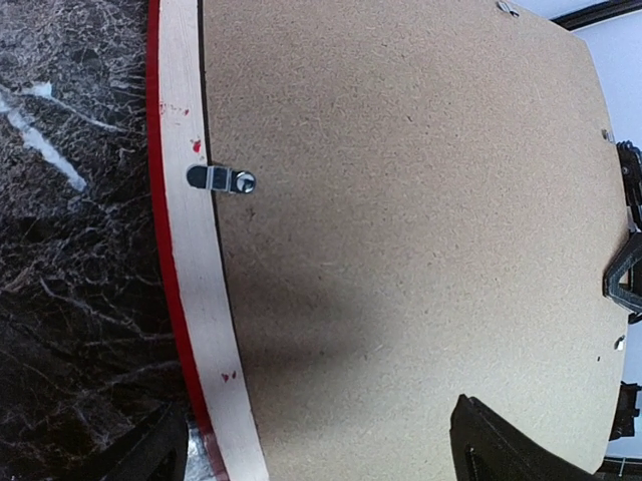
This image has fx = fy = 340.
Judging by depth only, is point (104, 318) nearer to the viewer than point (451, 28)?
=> yes
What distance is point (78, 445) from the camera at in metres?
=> roughly 0.085 meters
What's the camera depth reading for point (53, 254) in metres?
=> roughly 0.090 meters
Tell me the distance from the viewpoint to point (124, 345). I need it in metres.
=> roughly 0.101 meters
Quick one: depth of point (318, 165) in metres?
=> roughly 0.138 meters
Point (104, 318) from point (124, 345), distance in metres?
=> roughly 0.011 meters
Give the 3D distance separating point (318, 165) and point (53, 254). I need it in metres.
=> roughly 0.105 meters
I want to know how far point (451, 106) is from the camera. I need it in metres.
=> roughly 0.168 meters
